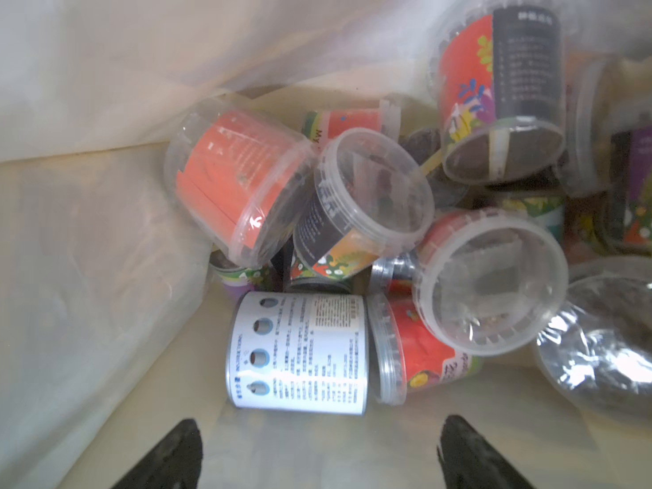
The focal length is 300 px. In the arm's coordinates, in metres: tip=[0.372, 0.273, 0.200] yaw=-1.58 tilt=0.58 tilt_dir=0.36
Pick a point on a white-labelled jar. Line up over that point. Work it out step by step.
White-labelled jar: pixel (297, 353)
Spot straight below the gripper: (352, 370)
Error right in the image ≈ -0.032 m
Error up in the image ≈ 0.008 m
Image right, in the arm's axes = (cos(yaw), sin(yaw)) = (cos(-1.58), sin(-1.58)) = (-0.009, -1.000)
Image up, in the arm's axes = (-sin(yaw), cos(yaw)) = (1.000, -0.009)
Move = error right · image right + error up · image up = -0.032 · (-0.009, -1.000) + 0.008 · (1.000, -0.009) = (0.008, 0.032) m
Target = tip + move = (0.372, 0.273) + (0.008, 0.032) = (0.380, 0.305) m
Distance to move = √(0.008² + 0.032²) = 0.033 m
Lined up before the move (within 0.02 m)? 0.033 ≥ 0.02, so no
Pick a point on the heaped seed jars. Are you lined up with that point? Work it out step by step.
Heaped seed jars: pixel (376, 184)
Spot straight below the gripper: (352, 370)
Error right in the image ≈ 0.013 m
Error up in the image ≈ 0.095 m
Image right, in the arm's axes = (cos(yaw), sin(yaw)) = (cos(-1.58), sin(-1.58)) = (-0.009, -1.000)
Image up, in the arm's axes = (-sin(yaw), cos(yaw)) = (1.000, -0.009)
Move = error right · image right + error up · image up = 0.013 · (-0.009, -1.000) + 0.095 · (1.000, -0.009) = (0.095, -0.014) m
Target = tip + move = (0.372, 0.273) + (0.095, -0.014) = (0.467, 0.259) m
Distance to move = √(0.095² + (-0.014)²) = 0.096 m
Lined up (within 0.02 m)? 0.096 ≥ 0.02, so no
